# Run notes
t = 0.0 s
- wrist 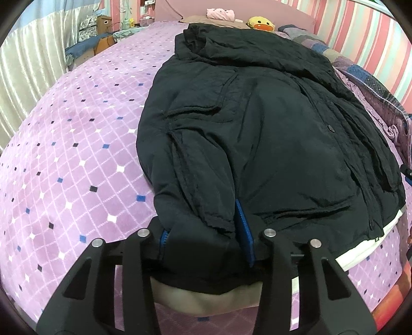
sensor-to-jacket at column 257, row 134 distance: 13 cm
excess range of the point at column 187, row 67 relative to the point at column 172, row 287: 15 cm
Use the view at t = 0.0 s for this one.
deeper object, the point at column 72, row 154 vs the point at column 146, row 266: the point at column 72, row 154
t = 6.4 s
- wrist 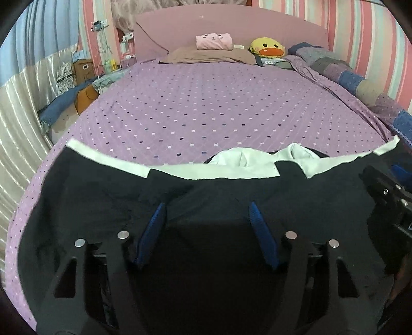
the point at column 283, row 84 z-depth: 65 cm
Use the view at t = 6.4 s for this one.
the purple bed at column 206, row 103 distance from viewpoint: 48 cm
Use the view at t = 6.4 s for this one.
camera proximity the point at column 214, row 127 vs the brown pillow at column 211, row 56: the point at column 214, row 127
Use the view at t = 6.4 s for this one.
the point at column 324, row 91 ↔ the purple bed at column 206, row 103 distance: 75 cm
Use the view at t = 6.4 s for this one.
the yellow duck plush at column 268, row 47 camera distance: 97 cm
